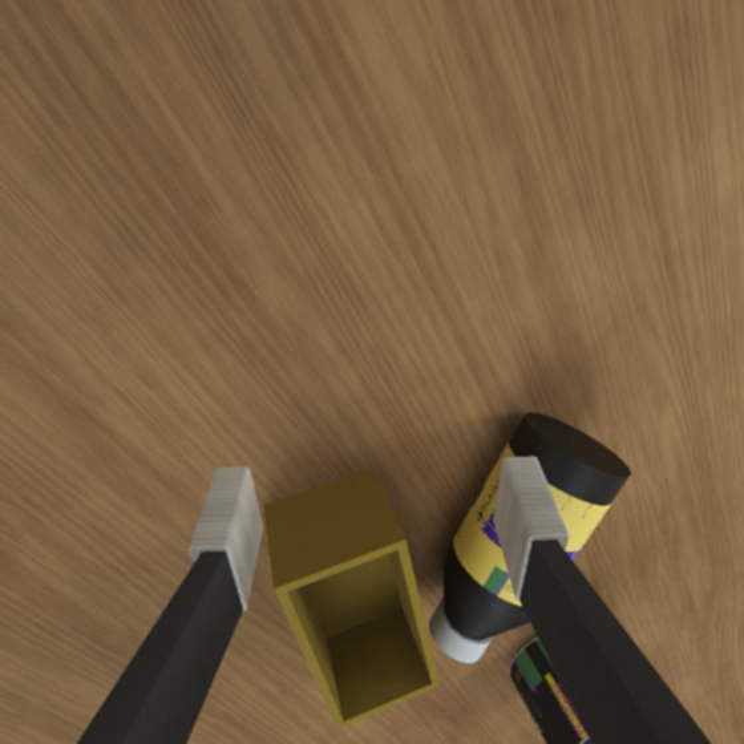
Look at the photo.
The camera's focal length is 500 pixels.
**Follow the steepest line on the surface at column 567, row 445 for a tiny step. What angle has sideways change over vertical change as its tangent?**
Approximately 0 degrees

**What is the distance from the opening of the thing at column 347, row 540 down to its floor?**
Approximately 0.043 m

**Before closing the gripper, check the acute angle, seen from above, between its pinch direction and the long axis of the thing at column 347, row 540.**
Approximately 80 degrees

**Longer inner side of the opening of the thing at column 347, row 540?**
Approximately 0.092 m

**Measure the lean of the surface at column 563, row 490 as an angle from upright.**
Approximately 55 degrees

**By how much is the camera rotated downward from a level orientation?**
Approximately 60 degrees

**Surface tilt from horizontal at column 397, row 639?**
Approximately 90 degrees

